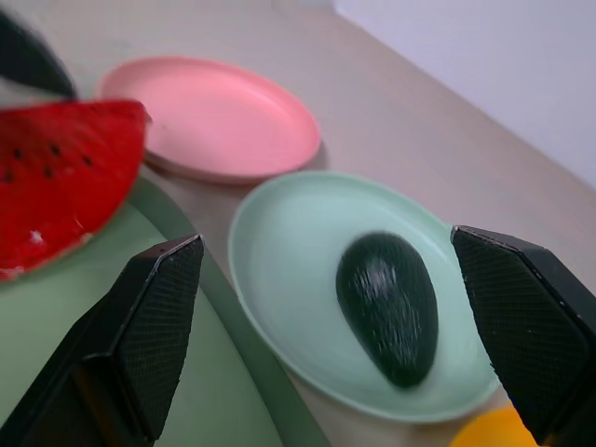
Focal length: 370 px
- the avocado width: 0.054 m
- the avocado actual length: 0.090 m
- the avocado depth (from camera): 0.213 m
